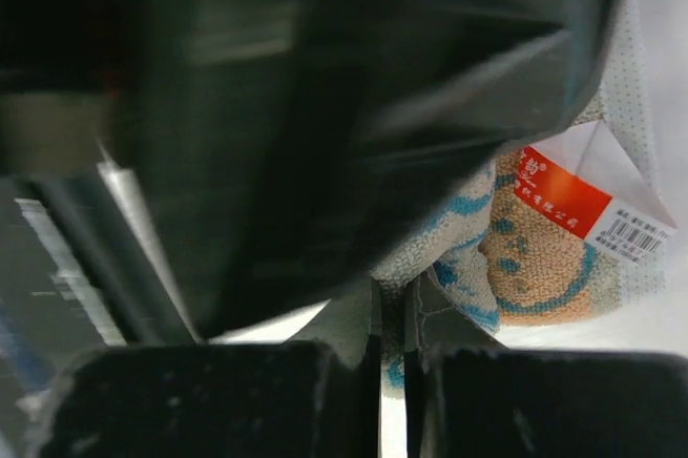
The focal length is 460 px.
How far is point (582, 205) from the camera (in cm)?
14.7
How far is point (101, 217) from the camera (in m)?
0.201
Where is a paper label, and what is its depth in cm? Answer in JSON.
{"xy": [577, 173], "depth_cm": 14.3}
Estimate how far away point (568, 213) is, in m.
0.148
